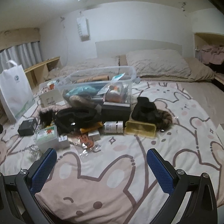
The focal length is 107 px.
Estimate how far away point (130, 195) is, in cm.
22.0
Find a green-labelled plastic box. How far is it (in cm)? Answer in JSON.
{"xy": [47, 136], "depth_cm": 37.4}
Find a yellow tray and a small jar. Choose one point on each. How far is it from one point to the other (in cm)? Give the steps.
Yellow tray: pixel (140, 131), depth ≈ 40.9 cm
Small jar: pixel (112, 127), depth ≈ 41.1 cm
Gap across the image ≈ 11.8 cm
Depth gap = 41.1 - 40.9 = 0.2 cm
Straight-line distance = √(gap across the image² + depth gap²) = √(11.8² + 0.2²) = 11.8 cm
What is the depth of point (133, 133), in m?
0.407
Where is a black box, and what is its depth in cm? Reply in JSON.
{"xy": [28, 127], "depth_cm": 47.0}
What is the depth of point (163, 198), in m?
0.183
